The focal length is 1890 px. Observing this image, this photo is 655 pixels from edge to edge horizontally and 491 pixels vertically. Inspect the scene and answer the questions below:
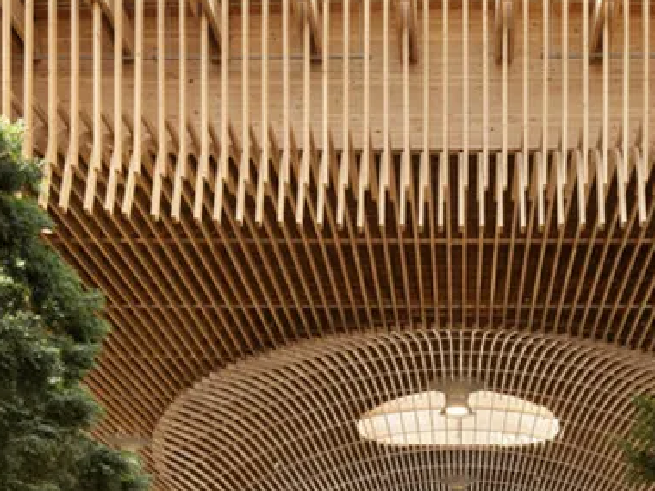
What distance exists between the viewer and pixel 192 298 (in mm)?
22155

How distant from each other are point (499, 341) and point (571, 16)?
39.4 feet

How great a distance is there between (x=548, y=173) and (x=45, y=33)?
174 inches

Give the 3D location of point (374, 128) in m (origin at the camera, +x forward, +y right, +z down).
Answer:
(14.20, 0.36, -0.88)

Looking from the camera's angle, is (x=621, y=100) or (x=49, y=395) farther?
(x=621, y=100)

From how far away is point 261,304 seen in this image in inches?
902

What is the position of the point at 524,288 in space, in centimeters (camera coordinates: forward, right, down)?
(2225, 233, 51)

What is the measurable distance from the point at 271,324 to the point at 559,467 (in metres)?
21.5

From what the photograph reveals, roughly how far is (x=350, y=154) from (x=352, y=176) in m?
1.49

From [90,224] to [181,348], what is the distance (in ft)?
23.5

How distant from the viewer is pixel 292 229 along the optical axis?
19.7 metres

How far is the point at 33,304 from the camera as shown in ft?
40.5

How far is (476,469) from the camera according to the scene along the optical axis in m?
49.4

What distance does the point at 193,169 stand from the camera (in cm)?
1565

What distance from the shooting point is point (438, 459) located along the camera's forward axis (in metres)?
47.7

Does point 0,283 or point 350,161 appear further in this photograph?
point 350,161

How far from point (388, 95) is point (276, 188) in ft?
10.7

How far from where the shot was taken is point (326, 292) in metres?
22.7

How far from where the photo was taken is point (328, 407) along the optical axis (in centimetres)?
3358

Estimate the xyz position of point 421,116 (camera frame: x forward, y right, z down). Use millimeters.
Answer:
(14108, 703, -965)
